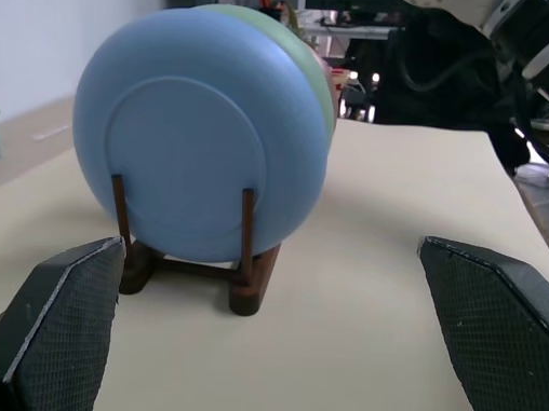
20cm wide hole, the blue plate pass or not
(A) No
(B) Yes
Answer:
(B)
From this vantage point, how far off is the blue plate?
(A) 6.0cm
(B) 12.5cm
(C) 26.0cm
(D) 54.4cm
Answer:
(C)
